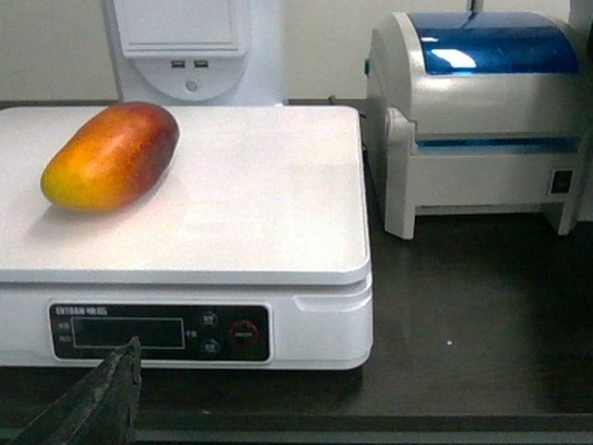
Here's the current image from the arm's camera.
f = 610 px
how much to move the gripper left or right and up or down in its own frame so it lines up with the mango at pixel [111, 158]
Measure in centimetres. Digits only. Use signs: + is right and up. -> (-14.8, -8.3)
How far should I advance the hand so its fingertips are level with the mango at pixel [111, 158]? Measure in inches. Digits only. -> 10.7
